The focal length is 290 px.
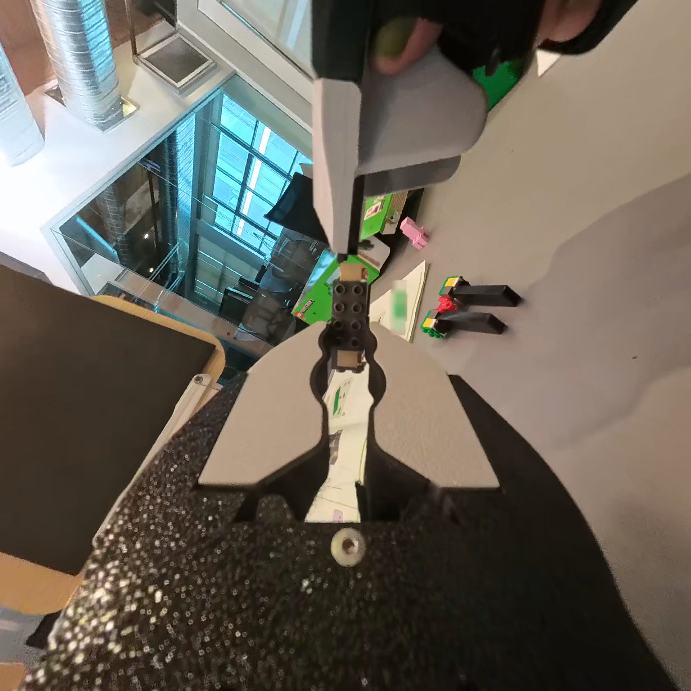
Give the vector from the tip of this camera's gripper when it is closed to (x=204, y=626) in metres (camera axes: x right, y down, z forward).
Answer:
(-0.020, 0.049, -0.103)

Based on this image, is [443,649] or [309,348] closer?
[443,649]

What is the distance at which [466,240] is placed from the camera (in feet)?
0.979

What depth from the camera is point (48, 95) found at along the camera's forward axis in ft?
7.913

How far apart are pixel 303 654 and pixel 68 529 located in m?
0.428

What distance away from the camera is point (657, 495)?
0.100m

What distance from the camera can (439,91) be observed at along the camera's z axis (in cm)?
9.6

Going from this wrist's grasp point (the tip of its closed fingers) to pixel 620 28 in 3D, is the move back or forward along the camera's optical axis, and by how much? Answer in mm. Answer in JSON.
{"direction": "forward", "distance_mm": 107}

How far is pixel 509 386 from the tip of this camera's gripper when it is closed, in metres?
0.106

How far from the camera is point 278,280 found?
3923mm

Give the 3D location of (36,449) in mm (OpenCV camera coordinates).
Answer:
(-356, 120, 334)

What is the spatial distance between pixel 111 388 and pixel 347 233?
0.413 m

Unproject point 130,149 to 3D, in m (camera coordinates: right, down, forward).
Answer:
(-1.941, -1.766, 2.617)

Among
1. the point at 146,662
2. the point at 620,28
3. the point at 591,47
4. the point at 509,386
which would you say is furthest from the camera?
the point at 620,28

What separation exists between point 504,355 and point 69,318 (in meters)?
0.537

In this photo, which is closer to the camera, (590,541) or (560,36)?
(590,541)

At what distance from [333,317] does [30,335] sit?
484 mm

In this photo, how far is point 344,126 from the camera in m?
0.095

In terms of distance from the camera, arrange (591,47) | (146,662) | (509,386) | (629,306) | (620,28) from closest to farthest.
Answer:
(146,662), (591,47), (629,306), (509,386), (620,28)

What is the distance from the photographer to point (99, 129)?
253.3cm

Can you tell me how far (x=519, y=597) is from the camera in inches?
1.73

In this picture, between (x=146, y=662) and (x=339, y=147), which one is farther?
(x=339, y=147)

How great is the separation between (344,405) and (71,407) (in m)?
0.338

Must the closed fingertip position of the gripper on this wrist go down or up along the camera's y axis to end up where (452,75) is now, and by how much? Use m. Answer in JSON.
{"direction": "up", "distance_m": 0.079}

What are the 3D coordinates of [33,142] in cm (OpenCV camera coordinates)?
(-233.6, -151.9, 217.2)

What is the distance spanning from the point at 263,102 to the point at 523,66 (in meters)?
4.475

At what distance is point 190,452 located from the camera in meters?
0.069
